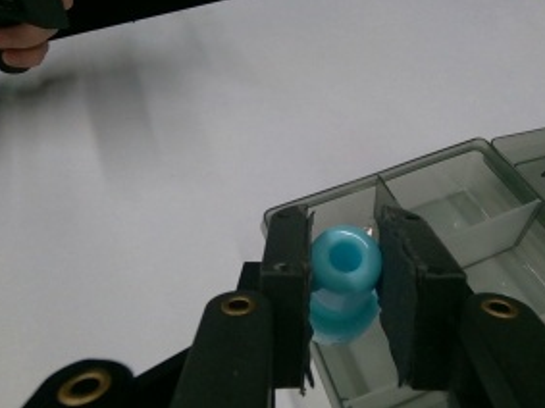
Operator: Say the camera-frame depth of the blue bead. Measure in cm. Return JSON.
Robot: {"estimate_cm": 8.4}
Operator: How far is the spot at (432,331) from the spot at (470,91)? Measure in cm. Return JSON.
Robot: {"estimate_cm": 29.6}
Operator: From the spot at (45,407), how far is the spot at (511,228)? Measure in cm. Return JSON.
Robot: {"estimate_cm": 21.4}
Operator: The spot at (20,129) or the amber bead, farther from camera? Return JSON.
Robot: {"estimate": null}
